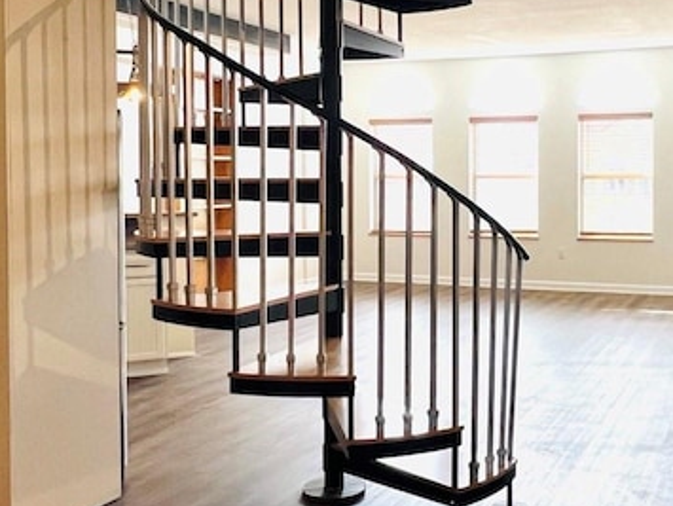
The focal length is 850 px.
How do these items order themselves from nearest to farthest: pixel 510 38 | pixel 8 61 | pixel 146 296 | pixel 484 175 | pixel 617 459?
pixel 8 61
pixel 617 459
pixel 146 296
pixel 510 38
pixel 484 175

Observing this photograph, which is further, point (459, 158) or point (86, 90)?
point (459, 158)

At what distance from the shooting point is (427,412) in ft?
11.0

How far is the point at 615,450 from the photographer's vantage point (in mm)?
4162

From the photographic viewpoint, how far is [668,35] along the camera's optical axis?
317 inches

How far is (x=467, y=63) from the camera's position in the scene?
9.95 meters

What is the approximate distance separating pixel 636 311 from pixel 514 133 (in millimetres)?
2804

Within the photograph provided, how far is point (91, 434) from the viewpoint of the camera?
12.1 feet

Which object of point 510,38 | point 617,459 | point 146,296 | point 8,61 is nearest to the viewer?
point 8,61

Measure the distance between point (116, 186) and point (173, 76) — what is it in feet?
1.79

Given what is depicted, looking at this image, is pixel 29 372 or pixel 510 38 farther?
pixel 510 38

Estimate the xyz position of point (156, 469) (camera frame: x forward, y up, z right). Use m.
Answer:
(4.20, -1.00, -0.83)

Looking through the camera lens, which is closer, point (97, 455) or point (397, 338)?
point (97, 455)

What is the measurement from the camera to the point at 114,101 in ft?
12.1

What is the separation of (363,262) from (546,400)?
6.05 meters

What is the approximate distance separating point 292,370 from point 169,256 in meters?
0.67

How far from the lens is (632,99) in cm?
910

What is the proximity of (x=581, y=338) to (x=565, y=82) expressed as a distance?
3704 millimetres

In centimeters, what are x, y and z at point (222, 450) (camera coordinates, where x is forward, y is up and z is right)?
(442, -97, -55)

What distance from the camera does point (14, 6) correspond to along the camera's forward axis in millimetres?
3234

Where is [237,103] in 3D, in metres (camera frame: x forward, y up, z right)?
(3.85, 0.67, -0.44)

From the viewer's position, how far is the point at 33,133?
132 inches

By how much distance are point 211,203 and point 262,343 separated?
57 centimetres
